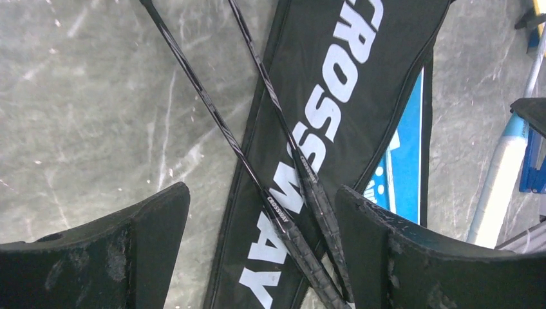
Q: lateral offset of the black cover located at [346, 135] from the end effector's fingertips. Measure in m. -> 0.087 m right.
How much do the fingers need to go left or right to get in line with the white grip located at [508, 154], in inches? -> 9.9 in right.
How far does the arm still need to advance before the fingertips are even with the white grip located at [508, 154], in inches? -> 4.1 in.
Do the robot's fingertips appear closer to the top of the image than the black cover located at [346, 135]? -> No.
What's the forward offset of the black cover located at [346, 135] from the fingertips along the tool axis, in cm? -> 13.5 cm.
